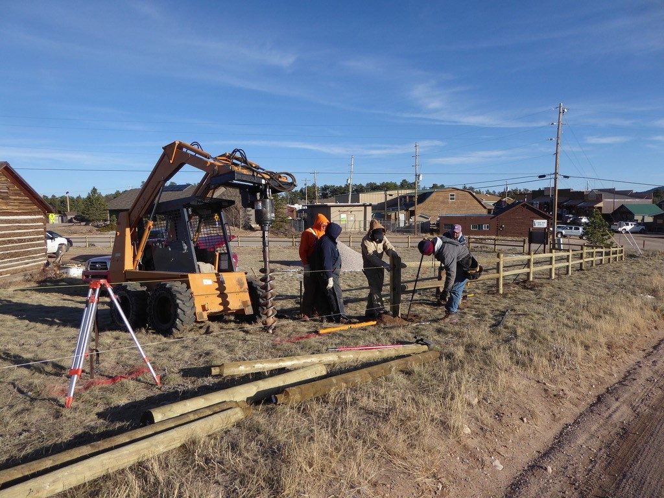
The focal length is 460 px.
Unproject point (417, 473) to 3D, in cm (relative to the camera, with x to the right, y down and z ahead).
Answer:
(64, 170, 346)

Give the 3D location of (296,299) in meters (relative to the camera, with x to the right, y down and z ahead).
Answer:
(-0.84, 1.17, 10.71)

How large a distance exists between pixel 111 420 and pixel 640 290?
518 inches

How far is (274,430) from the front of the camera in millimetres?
3828

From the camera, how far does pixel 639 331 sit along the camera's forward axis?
8422 millimetres

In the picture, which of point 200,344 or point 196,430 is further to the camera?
point 200,344

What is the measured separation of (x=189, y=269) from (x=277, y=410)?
444 centimetres

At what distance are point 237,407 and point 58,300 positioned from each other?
9.65m

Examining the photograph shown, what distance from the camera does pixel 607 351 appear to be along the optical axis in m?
6.94

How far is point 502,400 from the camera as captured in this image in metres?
4.88

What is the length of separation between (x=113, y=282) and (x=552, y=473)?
813 centimetres

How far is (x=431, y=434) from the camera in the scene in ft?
13.1

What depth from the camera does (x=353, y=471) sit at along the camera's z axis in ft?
10.9

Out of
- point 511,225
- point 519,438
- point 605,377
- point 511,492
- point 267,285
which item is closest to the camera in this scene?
point 511,492

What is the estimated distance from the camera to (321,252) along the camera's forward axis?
805 centimetres

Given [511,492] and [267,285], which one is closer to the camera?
[511,492]

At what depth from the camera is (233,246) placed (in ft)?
102

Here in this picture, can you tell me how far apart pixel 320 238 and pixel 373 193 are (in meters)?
70.3

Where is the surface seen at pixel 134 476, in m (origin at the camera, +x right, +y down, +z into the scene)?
(-1.34, 1.54, 3.11)

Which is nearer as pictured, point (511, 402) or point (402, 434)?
point (402, 434)

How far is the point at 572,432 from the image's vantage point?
458 centimetres

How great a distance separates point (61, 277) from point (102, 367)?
11948 mm

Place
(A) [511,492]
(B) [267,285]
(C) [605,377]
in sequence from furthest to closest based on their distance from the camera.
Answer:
(B) [267,285], (C) [605,377], (A) [511,492]
